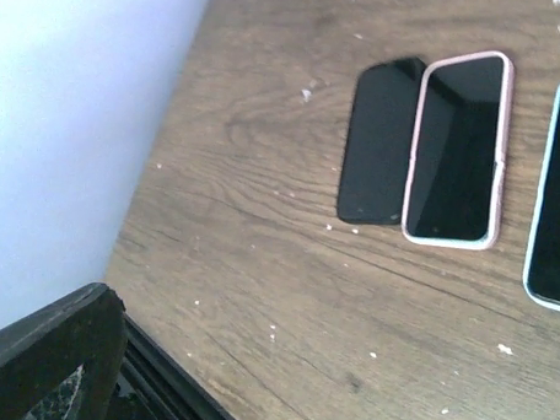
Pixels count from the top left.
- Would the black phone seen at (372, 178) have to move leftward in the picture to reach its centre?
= yes
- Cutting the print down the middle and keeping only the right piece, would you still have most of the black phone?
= yes
